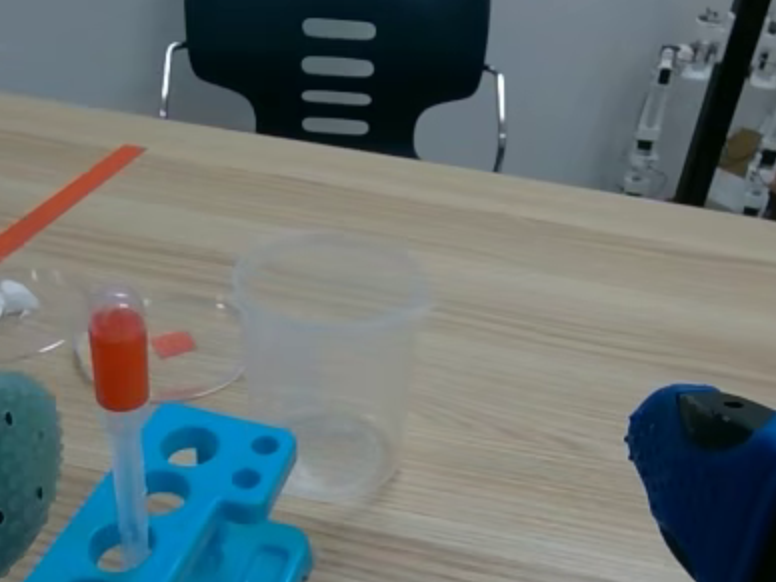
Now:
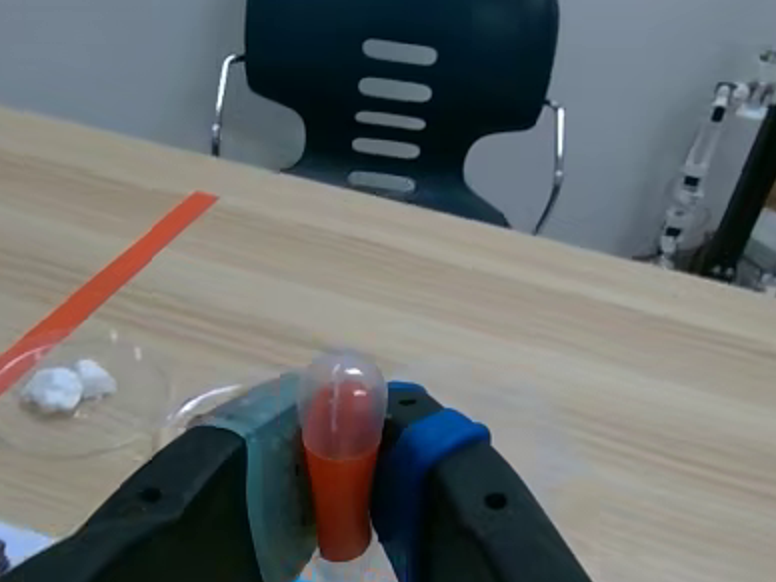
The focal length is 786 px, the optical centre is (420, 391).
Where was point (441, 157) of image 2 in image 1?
[389, 130]
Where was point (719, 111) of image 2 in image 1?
[664, 73]
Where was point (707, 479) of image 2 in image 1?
[607, 355]
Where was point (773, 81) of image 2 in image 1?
[715, 40]
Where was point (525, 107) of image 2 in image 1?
[464, 73]
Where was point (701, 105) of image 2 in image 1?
[647, 69]
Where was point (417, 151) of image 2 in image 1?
[365, 127]
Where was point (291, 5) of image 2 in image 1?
out of view
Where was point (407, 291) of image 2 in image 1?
[325, 216]
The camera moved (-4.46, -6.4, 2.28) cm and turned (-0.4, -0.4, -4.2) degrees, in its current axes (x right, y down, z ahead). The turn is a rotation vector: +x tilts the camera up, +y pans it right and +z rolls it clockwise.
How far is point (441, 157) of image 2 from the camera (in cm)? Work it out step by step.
Match in image 1: (389, 130)
Lens distortion: small
With the camera's turn undone = (389, 130) rotated by (0.4, 0.4, 4.2) degrees = (414, 123)
Disparity in y = 123 - 157 = -34 px
Pixels from centre = 123 - 391 = -268 px
Depth = (focal length * move down - pixels from centre * move ahead) / disparity = (786 * (-6.4) - (-268) * 2.28) / (-34) = (-5030.4 - (-611.04)) / (-34) = -4419.36 / (-34) = 130.0 cm
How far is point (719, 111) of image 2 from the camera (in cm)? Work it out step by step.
Match in image 1: (664, 73)
Lens distortion: small
With the camera's turn undone = (664, 73) rotated by (0.4, 0.4, 4.2) degrees = (694, 85)
Disparity in y = 85 - 111 = -26 px
Pixels from centre = 85 - 391 = -306 px
Depth = (focal length * move down - pixels from centre * move ahead) / disparity = (786 * (-6.4) - (-306) * 2.28) / (-26) = (-5030.4 - (-697.68)) / (-26) = -4332.72 / (-26) = 166.6 cm
